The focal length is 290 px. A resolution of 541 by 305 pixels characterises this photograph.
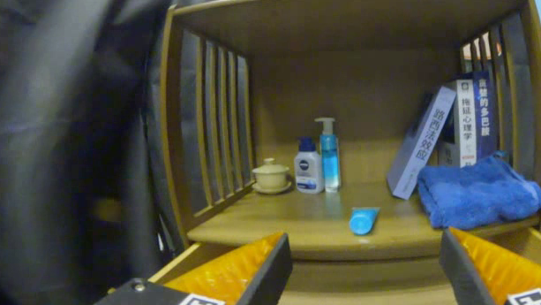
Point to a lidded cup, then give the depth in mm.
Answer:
[270,176], 627 mm

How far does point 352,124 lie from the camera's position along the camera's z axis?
0.663 meters

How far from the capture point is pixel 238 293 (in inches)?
3.93

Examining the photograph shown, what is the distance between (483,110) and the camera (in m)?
0.405

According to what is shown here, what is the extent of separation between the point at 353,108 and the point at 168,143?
17.06 inches

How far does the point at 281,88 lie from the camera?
70.5 centimetres

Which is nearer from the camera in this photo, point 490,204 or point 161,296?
point 161,296

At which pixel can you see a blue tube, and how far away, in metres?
(364, 220), 0.385 metres

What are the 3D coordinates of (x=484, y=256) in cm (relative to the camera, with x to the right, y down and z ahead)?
(8.8, 5.7, 9.4)

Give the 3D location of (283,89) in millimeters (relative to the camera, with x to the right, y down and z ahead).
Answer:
(28, -176, 703)

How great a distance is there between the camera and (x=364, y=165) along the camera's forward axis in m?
0.671

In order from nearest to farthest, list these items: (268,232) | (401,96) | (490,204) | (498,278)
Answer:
(498,278) → (490,204) → (268,232) → (401,96)

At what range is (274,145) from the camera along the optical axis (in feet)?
2.406

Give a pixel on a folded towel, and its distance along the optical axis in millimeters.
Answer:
(481, 192), 317 millimeters

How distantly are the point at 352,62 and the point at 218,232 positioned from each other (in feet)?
1.698

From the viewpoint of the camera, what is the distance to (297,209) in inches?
20.71

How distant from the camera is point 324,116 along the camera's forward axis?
2.238ft

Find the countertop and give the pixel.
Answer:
(326,230)

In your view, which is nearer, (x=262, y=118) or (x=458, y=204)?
(x=458, y=204)

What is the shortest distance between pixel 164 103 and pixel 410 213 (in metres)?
0.444

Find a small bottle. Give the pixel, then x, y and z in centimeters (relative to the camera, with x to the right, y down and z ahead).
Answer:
(308, 166), at (8.0, 3.5, 61.6)

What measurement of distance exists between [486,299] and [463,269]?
0.030m
